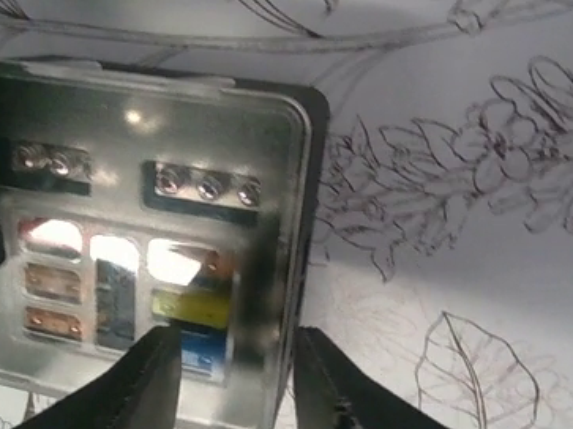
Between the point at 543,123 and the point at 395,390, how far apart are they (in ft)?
0.28

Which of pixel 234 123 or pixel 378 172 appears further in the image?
pixel 378 172

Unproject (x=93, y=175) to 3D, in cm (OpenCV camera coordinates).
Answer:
(-4.4, -0.9, 14.1)

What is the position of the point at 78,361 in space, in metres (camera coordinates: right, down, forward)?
(-0.056, 0.039, 0.160)

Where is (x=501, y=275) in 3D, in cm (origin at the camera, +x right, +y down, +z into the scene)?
(5.7, 1.6, 16.7)

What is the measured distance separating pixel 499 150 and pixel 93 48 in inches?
4.34

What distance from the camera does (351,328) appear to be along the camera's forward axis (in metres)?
0.18

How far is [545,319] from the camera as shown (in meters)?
0.17

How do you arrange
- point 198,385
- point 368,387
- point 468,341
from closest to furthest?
point 368,387 → point 198,385 → point 468,341

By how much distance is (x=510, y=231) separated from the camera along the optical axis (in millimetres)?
163

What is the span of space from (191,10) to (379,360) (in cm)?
11.0

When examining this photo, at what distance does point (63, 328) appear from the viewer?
6.19 inches

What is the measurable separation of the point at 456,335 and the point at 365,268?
0.03 metres

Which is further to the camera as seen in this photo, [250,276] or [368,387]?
[250,276]

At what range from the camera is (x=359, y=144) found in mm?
165

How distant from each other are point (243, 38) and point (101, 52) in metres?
0.04

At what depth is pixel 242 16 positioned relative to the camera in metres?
0.16

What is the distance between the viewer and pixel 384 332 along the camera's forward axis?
17.8 centimetres

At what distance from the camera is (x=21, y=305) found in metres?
0.16

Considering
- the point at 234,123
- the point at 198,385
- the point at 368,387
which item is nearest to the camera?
the point at 368,387

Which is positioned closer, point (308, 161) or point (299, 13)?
point (308, 161)

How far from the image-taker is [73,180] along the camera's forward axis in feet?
0.47
